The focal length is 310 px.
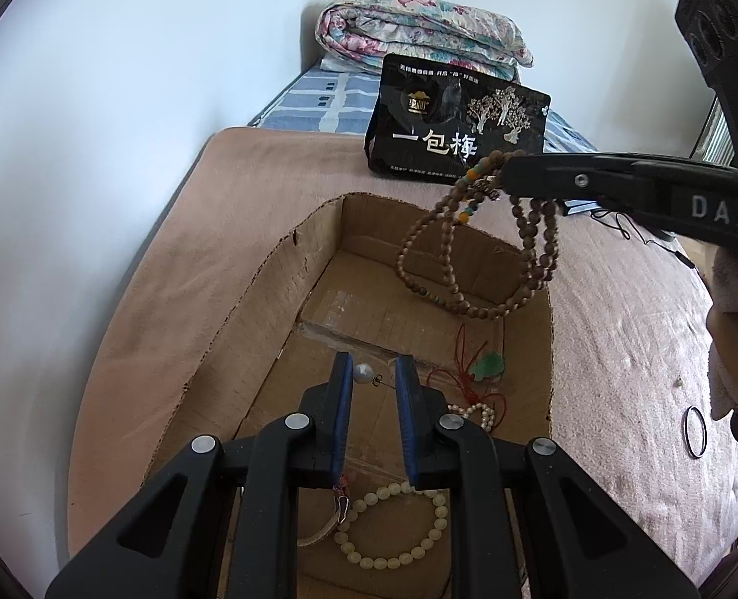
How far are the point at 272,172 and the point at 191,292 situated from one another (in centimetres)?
19.2

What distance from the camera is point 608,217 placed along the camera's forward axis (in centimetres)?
39.8

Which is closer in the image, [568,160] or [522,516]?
[522,516]

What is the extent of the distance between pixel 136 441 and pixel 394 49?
106.3 centimetres

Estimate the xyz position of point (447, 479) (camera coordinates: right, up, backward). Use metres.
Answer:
(0.020, -0.046, -0.066)

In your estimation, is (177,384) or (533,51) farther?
(533,51)

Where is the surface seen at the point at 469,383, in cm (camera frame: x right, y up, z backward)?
(7.0, -5.9, -20.0)

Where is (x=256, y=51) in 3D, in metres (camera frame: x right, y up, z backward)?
(-0.223, 0.479, -0.422)

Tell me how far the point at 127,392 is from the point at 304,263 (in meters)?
0.166

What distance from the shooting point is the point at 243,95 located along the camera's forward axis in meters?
0.433

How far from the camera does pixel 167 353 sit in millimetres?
188

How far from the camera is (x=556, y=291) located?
0.272m

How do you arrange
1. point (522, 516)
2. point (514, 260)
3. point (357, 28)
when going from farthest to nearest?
point (357, 28) → point (514, 260) → point (522, 516)

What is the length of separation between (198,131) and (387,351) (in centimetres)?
37.9

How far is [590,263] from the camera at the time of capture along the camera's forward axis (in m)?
0.309

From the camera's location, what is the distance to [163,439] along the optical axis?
0.339 feet

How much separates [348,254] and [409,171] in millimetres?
162

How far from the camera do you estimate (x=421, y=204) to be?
1.081 feet

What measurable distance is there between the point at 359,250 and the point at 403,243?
4.5cm

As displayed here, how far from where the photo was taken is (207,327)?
207mm

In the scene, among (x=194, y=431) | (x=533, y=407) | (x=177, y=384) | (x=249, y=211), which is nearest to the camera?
(x=194, y=431)

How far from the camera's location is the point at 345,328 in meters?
0.215
